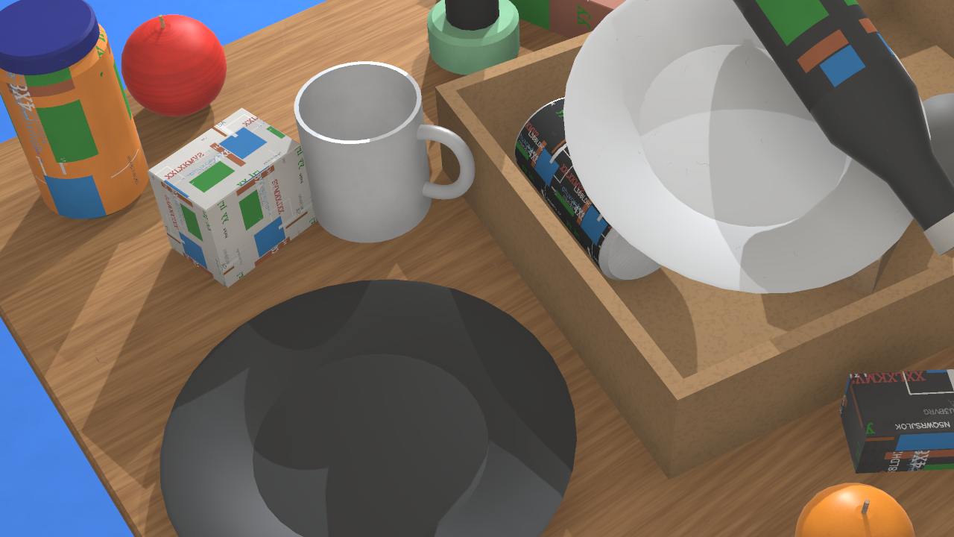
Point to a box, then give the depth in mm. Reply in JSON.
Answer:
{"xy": [233, 196], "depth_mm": 813}

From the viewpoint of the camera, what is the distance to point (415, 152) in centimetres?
84.4

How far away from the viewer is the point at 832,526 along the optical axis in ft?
2.13

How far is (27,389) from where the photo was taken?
1780 mm

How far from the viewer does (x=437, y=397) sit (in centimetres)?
77.9

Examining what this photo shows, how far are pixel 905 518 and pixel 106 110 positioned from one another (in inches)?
21.72

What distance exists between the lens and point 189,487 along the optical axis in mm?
731

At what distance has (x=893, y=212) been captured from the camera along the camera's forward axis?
2.581ft

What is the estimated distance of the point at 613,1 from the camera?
977mm

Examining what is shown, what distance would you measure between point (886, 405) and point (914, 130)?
16.8 centimetres

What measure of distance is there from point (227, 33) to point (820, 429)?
1.77 metres

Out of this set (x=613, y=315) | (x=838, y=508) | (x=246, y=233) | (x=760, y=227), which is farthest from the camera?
(x=246, y=233)

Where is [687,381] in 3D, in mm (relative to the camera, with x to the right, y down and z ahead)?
(113, 60, 689)

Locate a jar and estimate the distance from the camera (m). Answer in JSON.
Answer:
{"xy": [69, 108], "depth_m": 0.828}

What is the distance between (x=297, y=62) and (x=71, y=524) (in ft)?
2.84

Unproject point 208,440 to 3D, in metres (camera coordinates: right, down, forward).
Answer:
(-0.158, 0.101, 0.755)

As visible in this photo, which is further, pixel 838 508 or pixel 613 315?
pixel 613 315

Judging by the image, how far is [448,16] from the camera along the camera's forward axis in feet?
3.21

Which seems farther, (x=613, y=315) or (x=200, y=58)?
(x=200, y=58)
